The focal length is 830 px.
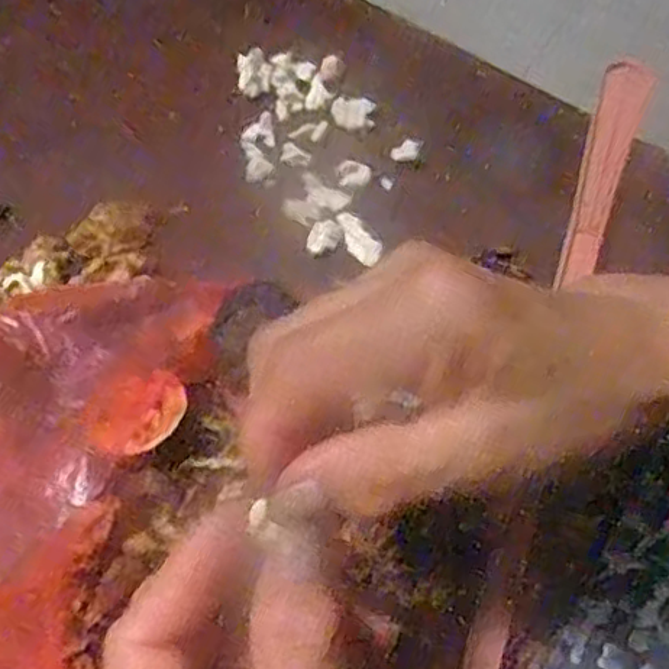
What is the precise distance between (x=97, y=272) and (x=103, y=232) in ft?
0.07

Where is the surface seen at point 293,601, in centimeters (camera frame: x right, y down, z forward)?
(-1.0, 6.7, 20.5)

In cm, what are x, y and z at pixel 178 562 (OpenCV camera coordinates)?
(-4.0, 5.8, 21.3)

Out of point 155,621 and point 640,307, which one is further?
point 640,307

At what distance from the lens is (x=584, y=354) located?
0.21m

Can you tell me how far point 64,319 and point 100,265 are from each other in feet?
0.19

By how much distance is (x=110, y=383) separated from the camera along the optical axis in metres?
0.33

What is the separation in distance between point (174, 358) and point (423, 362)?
0.17 m

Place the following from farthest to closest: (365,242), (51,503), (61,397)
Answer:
(365,242), (61,397), (51,503)

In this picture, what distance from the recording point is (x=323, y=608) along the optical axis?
8.09 inches

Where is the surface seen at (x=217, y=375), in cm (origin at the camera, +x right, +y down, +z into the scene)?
(-4.6, 1.7, 33.5)

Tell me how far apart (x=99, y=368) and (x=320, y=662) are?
0.17 metres

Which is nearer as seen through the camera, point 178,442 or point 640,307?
point 640,307

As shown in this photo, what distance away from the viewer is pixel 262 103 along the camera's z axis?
0.43 m

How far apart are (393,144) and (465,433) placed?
250 millimetres

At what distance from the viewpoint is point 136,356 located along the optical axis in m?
0.34

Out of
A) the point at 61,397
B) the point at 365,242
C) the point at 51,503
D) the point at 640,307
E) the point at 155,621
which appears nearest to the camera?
the point at 155,621

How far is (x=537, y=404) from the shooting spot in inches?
7.88

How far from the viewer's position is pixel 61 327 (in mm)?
338

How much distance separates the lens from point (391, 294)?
7.98 inches

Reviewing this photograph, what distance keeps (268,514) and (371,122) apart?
254mm

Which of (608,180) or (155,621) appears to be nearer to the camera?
(155,621)

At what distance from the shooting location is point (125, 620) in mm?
207
